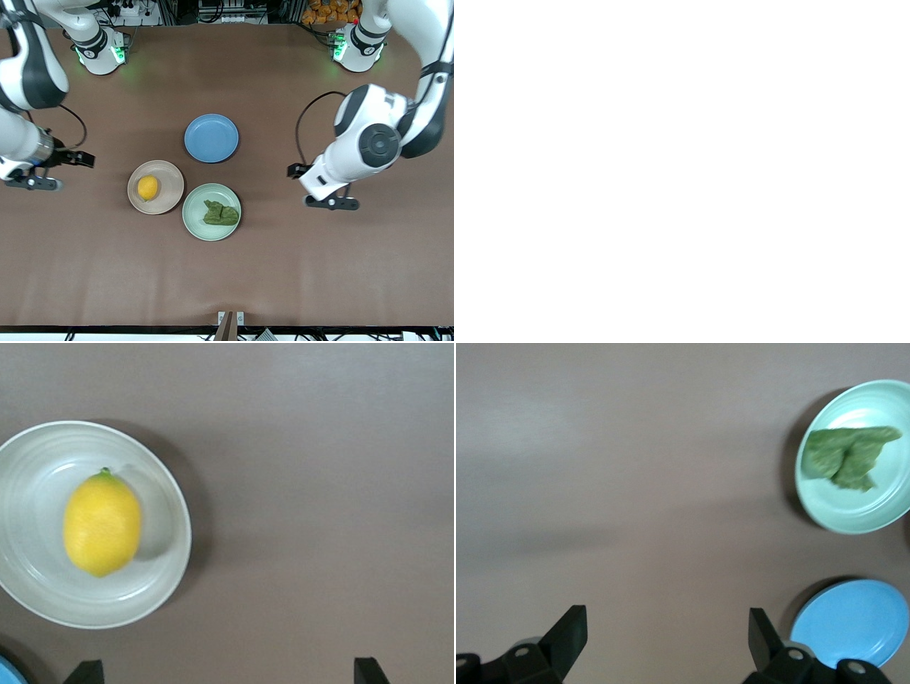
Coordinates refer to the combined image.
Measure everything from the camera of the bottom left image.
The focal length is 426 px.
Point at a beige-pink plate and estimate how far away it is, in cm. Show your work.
Pixel: (20, 504)
Edges: (81, 421), (81, 628)
Size in the image = 628 - 421 = 207 px
Real size ≈ 19.8 cm
Distance from the camera = focal length × real size / size in the image = 426 × 19.8 / 207 = 40.7 cm
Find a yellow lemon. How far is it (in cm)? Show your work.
Pixel: (102, 524)
Edges: (102, 470), (102, 575)
Size in the image = 575 - 470 = 105 px
Real size ≈ 9.0 cm
Distance from the camera = focal length × real size / size in the image = 426 × 9.0 / 105 = 36.5 cm
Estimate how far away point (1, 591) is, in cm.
43.0
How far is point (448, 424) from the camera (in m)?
0.38
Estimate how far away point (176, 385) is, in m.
0.37
